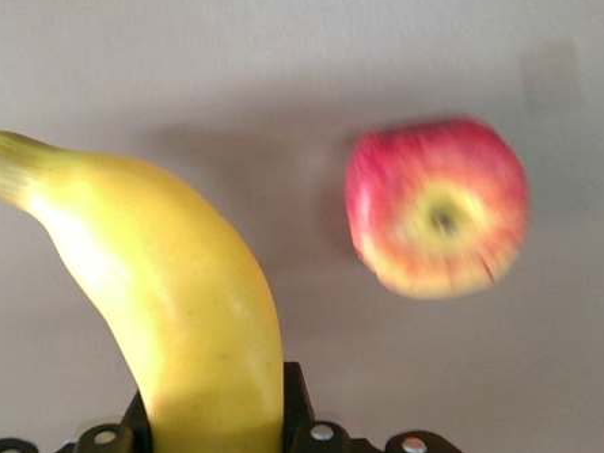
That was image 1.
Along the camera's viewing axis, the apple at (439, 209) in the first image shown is 19 centimetres out.
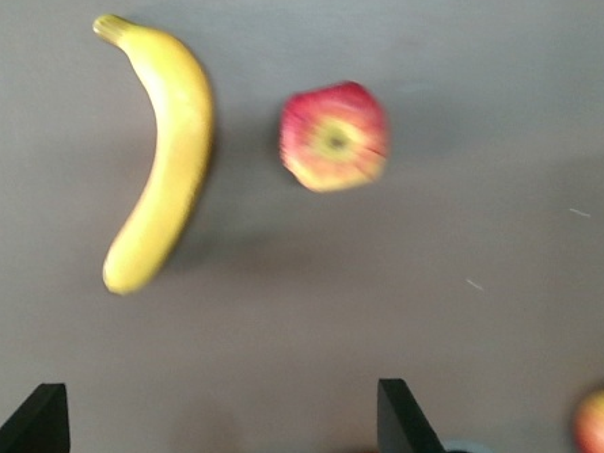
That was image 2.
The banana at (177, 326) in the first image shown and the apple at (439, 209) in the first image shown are 11 centimetres apart.
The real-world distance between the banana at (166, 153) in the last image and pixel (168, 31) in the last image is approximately 8 centimetres.
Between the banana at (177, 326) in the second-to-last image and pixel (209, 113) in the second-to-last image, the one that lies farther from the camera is pixel (209, 113) in the second-to-last image.
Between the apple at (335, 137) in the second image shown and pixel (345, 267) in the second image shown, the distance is 12 centimetres.
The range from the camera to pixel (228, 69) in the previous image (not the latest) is 23 centimetres.
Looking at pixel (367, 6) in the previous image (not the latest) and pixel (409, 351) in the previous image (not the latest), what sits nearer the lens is pixel (367, 6) in the previous image (not the latest).
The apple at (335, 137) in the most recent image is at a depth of 31 centimetres.
